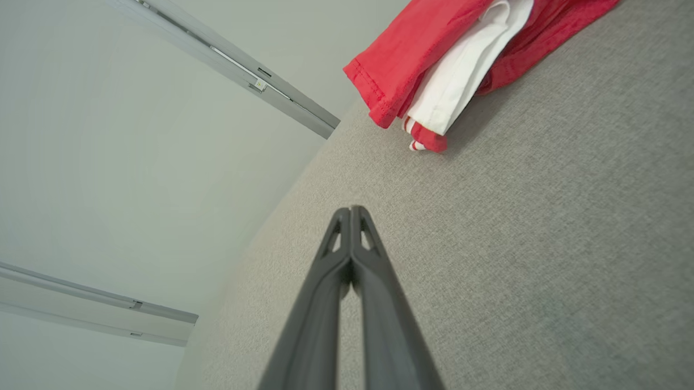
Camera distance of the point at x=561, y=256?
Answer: 13.6 centimetres
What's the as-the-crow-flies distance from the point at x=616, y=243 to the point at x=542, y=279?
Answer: 3.5 centimetres
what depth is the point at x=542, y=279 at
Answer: 13.8 centimetres
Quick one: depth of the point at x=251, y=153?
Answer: 77.6 centimetres
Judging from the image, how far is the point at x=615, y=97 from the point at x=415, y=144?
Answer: 12.2 centimetres
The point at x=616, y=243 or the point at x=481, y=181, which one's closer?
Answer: the point at x=616, y=243
